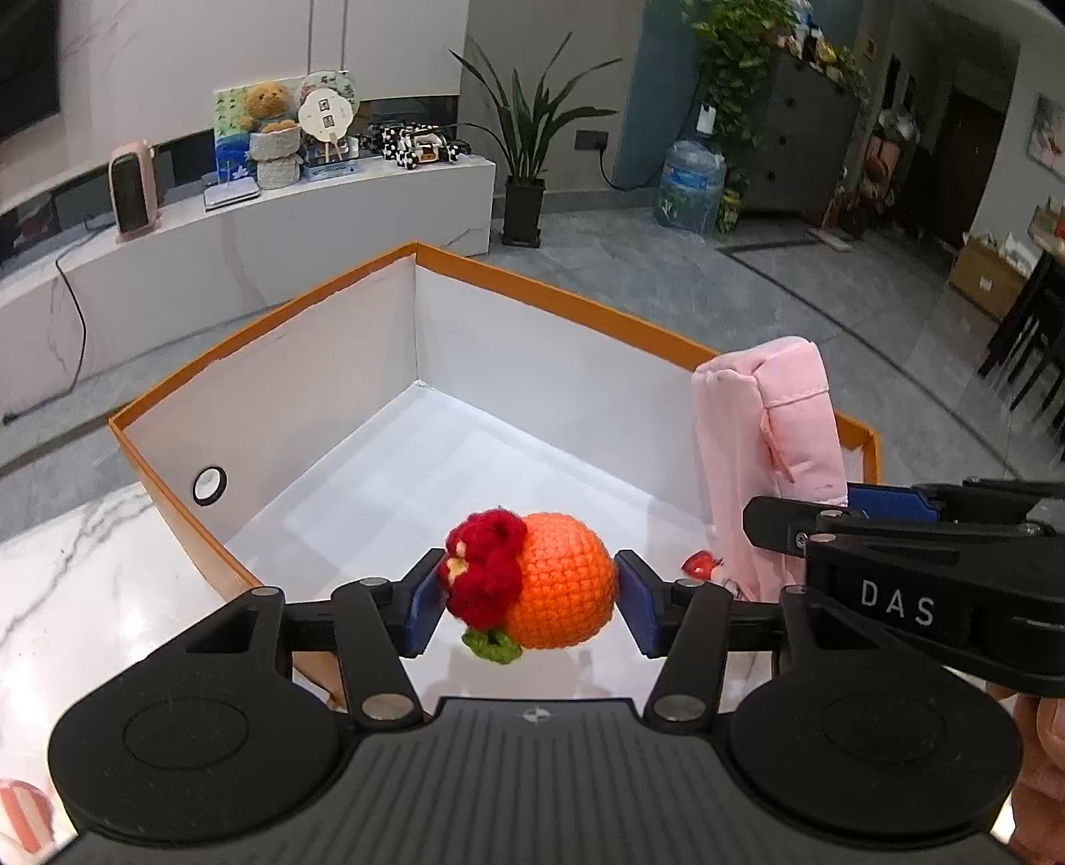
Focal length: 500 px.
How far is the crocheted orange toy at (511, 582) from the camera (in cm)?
12.9
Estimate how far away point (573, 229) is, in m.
1.760
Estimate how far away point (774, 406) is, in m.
0.150
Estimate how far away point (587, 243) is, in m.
1.667
